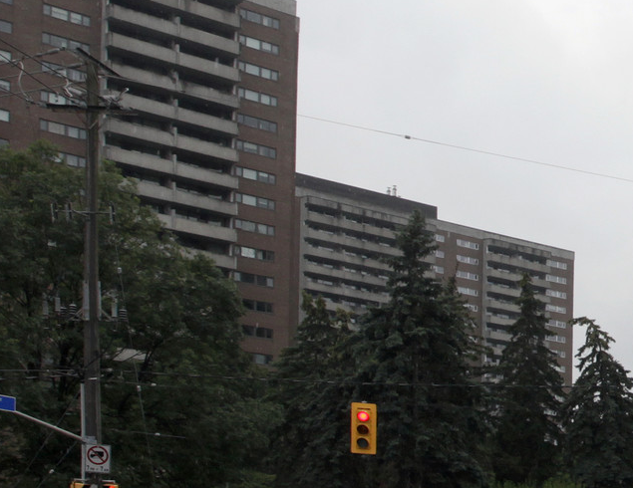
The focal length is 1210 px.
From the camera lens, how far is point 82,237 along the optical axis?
4706 cm

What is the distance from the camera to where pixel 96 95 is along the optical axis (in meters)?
32.3

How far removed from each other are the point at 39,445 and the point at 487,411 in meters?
27.3

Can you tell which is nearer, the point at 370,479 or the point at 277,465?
the point at 370,479

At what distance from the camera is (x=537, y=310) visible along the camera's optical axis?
234 ft

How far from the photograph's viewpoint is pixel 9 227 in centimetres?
4244

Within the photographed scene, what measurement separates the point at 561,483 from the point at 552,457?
1133 centimetres

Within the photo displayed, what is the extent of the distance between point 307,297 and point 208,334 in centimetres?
2611

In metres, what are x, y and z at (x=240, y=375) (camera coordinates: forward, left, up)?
(53.93, 3.38, -5.89)

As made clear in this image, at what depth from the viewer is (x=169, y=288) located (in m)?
49.4

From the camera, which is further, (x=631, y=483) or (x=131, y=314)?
(x=631, y=483)

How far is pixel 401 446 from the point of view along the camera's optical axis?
2132 inches

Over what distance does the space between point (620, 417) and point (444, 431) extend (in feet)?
46.3

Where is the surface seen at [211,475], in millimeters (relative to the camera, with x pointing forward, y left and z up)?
(49724, 4315, -9551)

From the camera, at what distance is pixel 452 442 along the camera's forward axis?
181ft

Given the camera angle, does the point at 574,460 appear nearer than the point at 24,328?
No

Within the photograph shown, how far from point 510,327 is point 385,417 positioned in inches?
718

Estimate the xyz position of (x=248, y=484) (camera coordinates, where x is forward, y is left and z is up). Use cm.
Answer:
(5267, 297, -1052)

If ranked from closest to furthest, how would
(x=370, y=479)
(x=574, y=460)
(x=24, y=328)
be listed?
(x=24, y=328)
(x=370, y=479)
(x=574, y=460)

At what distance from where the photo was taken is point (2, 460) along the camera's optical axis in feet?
148

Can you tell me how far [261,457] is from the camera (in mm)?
73807

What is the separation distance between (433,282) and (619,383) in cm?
1458

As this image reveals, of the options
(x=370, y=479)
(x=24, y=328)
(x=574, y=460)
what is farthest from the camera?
(x=574, y=460)
